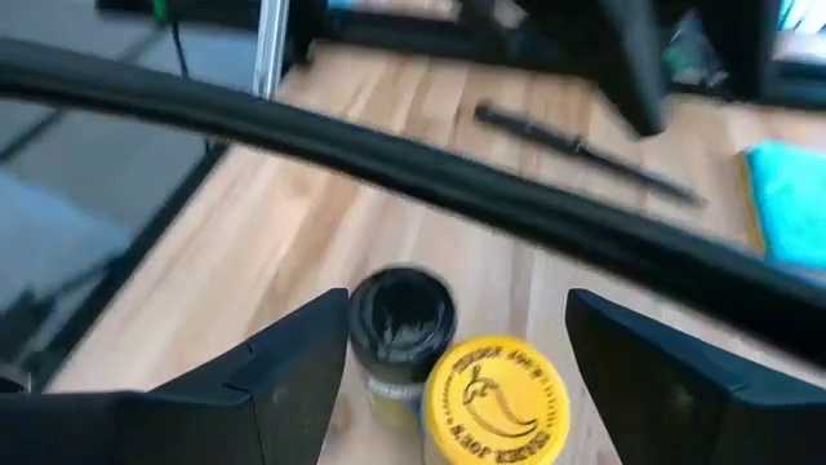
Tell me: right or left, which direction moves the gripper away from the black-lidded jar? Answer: right
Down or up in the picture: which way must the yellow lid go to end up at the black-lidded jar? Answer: up
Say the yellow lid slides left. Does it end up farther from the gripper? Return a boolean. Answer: false
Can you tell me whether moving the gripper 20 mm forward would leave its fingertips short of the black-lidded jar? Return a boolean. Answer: true
